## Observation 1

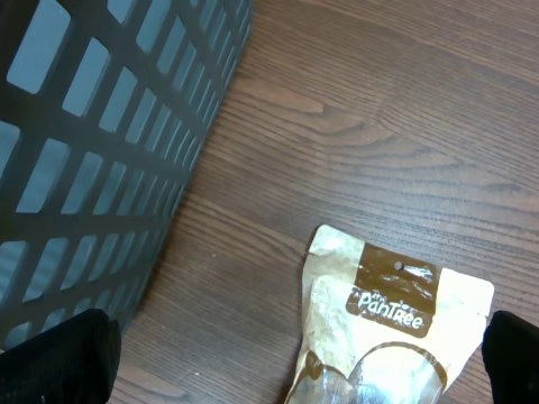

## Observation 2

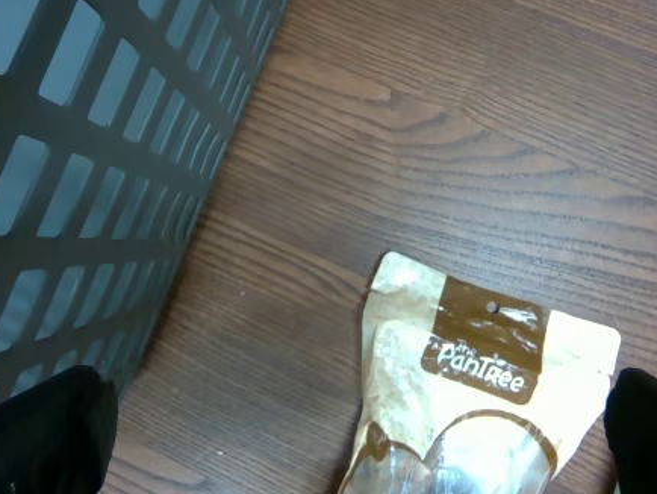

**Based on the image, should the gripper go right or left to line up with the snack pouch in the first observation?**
Right.

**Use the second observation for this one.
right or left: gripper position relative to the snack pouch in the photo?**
Left.

